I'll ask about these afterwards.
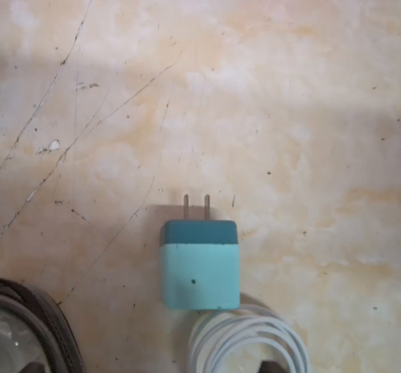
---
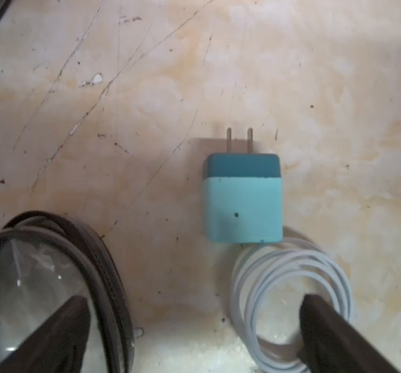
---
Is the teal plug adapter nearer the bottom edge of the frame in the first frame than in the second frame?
yes

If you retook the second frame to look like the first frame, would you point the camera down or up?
up

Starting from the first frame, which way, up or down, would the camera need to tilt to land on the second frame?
down

